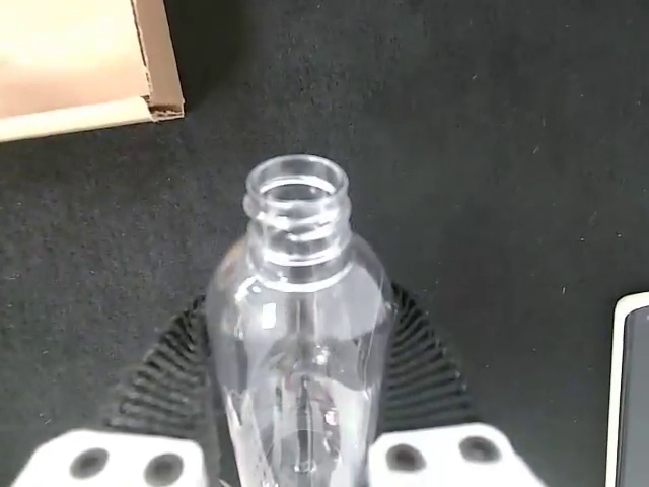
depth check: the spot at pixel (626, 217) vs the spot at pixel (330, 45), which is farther spot at pixel (626, 217)
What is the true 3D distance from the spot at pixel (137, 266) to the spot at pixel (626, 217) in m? 0.231
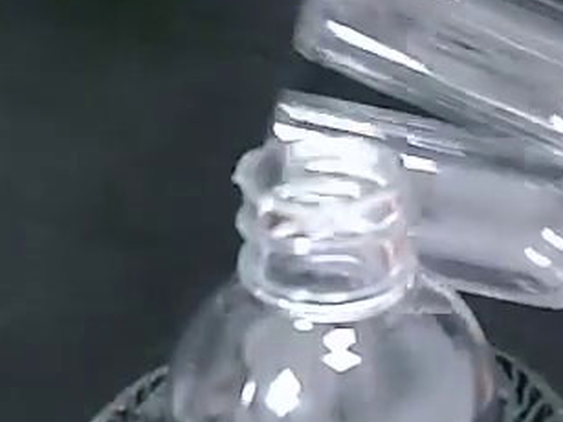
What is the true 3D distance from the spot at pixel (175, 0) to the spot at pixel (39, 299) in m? 0.100
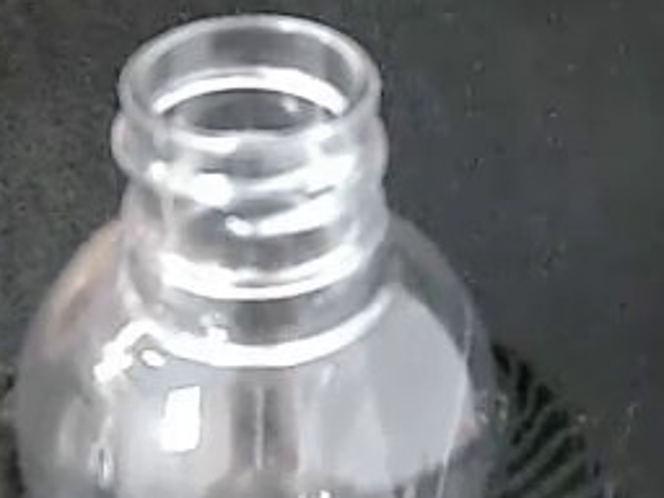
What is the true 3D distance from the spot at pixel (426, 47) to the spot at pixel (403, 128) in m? 0.015
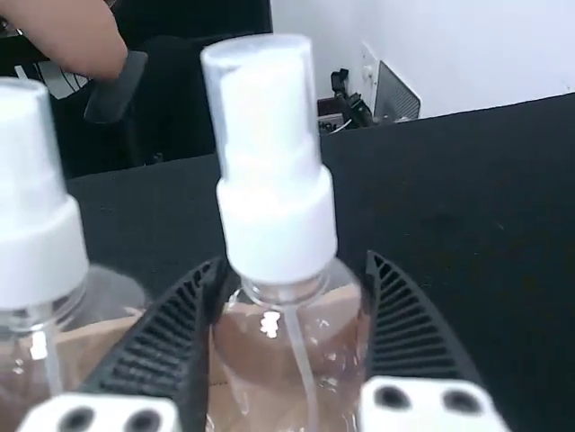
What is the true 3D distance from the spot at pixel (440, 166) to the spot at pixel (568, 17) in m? 0.454
